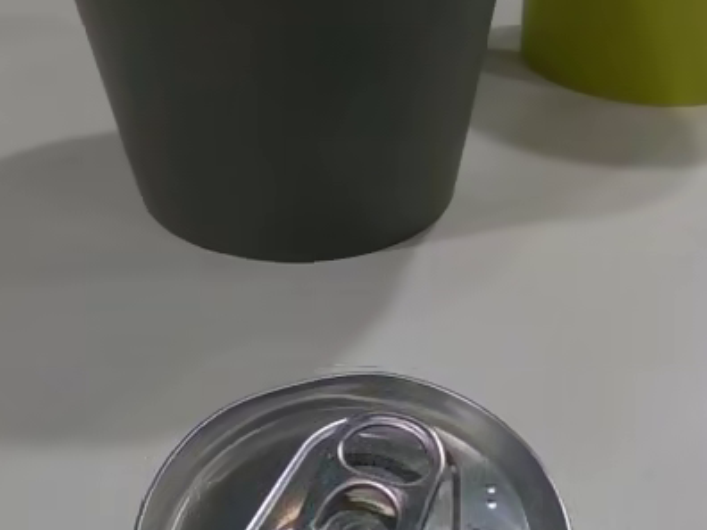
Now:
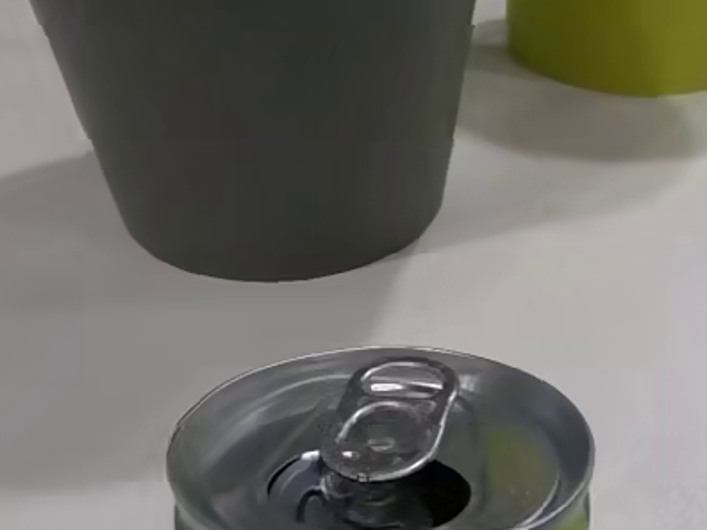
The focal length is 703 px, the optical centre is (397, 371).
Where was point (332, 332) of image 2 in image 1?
[342, 313]
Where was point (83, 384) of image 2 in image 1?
[99, 350]
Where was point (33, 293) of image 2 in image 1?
[53, 264]
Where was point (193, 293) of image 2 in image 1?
[208, 271]
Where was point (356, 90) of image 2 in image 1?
[376, 79]
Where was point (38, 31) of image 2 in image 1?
[63, 17]
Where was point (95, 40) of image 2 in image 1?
[129, 19]
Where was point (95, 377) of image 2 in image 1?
[111, 344]
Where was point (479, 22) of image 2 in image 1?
[496, 27]
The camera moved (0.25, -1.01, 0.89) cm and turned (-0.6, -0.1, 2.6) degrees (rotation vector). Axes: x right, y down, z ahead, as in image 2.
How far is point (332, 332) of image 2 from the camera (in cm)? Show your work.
Match in image 1: (342, 313)
Lens distortion: small
With the camera's turn undone = (342, 313) rotated by (0.6, 0.1, -2.6) degrees = (340, 308)
Shift in y = 308 - 332 = -24 px
Pixels from centre = 308 - 371 = -63 px
Depth = (focal length · move down - pixels from centre · move ahead) / shift = (703 · (-1.01) - (-63) · 0.89) / (-24) = (-710.03 - (-56.07)) / (-24) = -653.96 / (-24) = 27.2 cm
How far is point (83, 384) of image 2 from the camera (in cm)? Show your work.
Match in image 1: (99, 350)
Lens distortion: small
With the camera's turn undone = (99, 350) rotated by (0.6, 0.1, -2.6) degrees = (100, 356)
Shift in y = 356 - 384 = -28 px
Pixels from centre = 356 - 371 = -15 px
Depth = (focal length · move down - pixels from centre · move ahead) / shift = (703 · (-1.01) - (-15) · 0.89) / (-28) = (-710.03 - (-13.35)) / (-28) = -696.68 / (-28) = 24.9 cm
